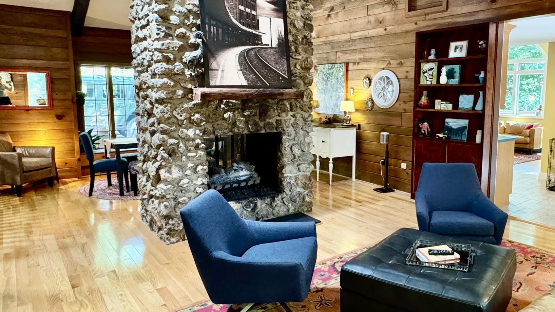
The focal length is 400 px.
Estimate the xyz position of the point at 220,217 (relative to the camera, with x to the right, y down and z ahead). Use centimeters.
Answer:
(-33, 38, 265)

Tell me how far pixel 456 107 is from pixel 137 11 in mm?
3741

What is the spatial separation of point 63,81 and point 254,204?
446 cm

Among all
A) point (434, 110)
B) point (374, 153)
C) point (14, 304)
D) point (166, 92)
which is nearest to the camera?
point (14, 304)

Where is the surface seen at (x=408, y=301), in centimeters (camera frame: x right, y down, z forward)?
(70, 77, 205)

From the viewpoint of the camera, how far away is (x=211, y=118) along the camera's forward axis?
4.12 m

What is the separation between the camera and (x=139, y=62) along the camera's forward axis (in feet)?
14.3

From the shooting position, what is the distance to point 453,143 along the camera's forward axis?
4654 millimetres

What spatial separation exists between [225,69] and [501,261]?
114 inches

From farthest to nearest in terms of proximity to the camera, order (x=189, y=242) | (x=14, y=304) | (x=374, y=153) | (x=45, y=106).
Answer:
(x=45, y=106) > (x=374, y=153) > (x=14, y=304) > (x=189, y=242)

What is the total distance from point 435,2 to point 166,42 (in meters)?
3.15

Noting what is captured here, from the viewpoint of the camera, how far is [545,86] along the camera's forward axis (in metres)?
6.49

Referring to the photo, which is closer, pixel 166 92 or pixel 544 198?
pixel 166 92

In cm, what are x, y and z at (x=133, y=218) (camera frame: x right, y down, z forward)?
(-154, 68, 484)

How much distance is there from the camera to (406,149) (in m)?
5.35

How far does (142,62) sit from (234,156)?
135 cm

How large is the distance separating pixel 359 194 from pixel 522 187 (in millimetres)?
2626

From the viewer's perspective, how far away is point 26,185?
22.0 feet

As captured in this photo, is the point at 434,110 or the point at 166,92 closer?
the point at 166,92

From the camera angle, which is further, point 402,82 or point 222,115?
point 402,82

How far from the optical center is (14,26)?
22.2 ft

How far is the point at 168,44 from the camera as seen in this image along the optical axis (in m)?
3.84

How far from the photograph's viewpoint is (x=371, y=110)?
5891mm
